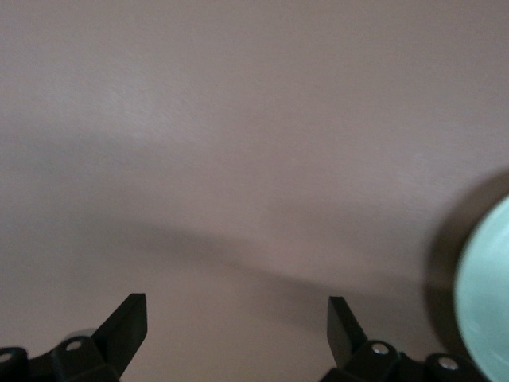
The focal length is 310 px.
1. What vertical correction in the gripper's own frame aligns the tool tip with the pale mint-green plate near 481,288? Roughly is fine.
You'd move 2cm down.
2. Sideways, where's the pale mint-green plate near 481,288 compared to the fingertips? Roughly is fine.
Probably 19cm to the right.
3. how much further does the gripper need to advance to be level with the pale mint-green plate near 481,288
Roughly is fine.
Around 8cm to go.
